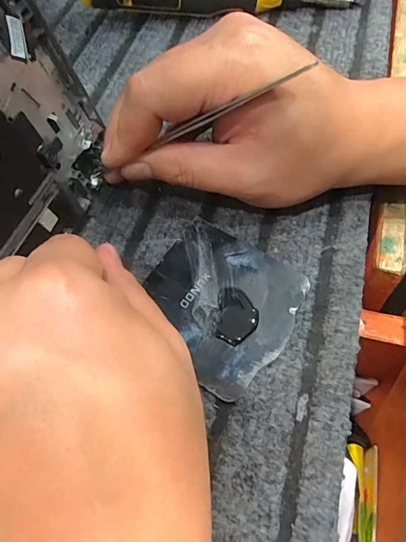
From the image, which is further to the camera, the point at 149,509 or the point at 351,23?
the point at 351,23

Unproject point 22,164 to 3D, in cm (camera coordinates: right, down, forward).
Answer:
(-8.3, -4.9, 18.7)

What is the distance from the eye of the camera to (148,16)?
33.4 cm

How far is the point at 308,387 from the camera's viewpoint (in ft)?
0.63

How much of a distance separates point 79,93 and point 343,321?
180mm

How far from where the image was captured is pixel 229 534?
16.4 cm

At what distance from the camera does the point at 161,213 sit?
9.53 inches

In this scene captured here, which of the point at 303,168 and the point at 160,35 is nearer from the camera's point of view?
the point at 303,168

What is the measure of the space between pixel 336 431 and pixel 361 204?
12.9 cm

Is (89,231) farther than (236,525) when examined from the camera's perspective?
Yes

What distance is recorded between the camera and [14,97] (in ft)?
0.61

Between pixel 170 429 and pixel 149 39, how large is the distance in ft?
1.04

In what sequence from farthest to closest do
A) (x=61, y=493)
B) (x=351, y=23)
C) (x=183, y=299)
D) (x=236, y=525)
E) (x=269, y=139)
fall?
(x=351, y=23), (x=183, y=299), (x=269, y=139), (x=236, y=525), (x=61, y=493)

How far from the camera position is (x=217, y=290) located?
0.703ft

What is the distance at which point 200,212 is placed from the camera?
0.24m

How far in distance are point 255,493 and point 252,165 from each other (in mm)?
146

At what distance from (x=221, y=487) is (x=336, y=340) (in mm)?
86

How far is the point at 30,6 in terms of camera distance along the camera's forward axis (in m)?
0.18

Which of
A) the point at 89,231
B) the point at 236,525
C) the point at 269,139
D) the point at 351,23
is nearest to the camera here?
the point at 236,525

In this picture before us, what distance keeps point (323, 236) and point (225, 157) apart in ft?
0.24

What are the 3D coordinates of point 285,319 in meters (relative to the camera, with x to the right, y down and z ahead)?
(0.041, 0.024, 0.206)

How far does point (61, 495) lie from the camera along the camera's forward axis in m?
0.10

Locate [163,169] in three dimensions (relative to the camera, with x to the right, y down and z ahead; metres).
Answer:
(-0.020, -0.052, 0.209)
